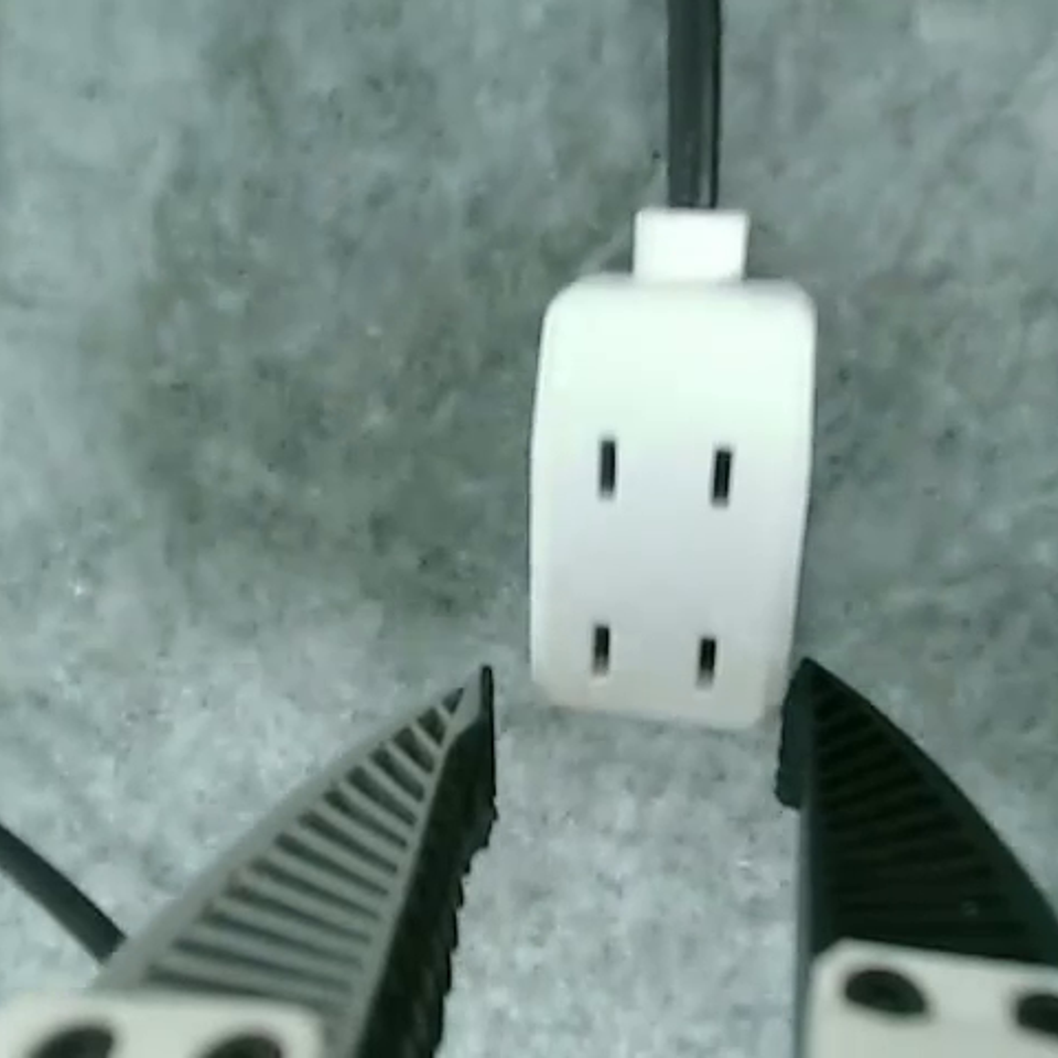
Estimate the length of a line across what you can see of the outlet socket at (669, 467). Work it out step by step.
Actual size ≈ 5.9 cm
Opposite edges: (647, 717), (693, 213)
Size in pixels = sqrt((693 - 647)^2 + (717 - 213)^2) = 506 px
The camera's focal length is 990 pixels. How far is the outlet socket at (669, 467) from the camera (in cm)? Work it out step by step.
Distance = focal length * actual size / size in pixels = 990 * 5.9 / 506 = 11.5 cm
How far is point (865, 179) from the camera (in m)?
0.115
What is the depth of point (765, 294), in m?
0.108
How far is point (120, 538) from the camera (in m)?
0.145
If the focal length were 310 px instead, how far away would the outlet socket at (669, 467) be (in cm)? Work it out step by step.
Distance = focal length * actual size / size in pixels = 310 * 5.9 / 506 = 3.6 cm
